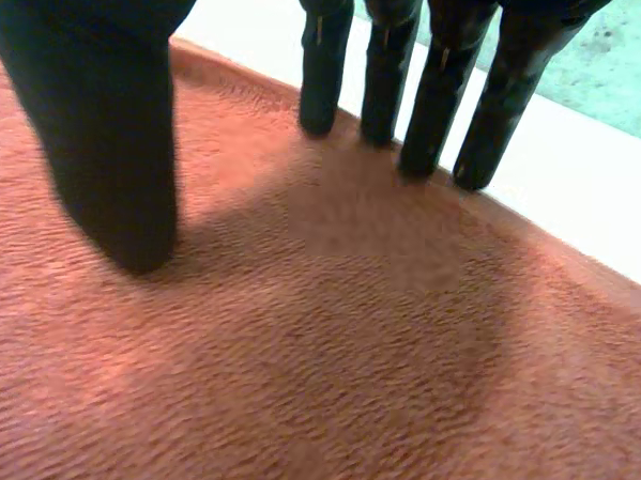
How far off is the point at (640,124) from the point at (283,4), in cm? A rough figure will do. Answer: They're about 43 cm apart.
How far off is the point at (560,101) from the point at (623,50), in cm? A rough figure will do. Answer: They're about 7 cm apart.
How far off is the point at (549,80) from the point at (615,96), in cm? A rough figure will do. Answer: They're about 7 cm apart.
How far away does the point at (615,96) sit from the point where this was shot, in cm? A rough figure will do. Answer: Around 44 cm.
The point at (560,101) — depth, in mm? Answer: Its depth is about 470 mm.
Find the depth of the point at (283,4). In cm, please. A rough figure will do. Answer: Its depth is about 53 cm.
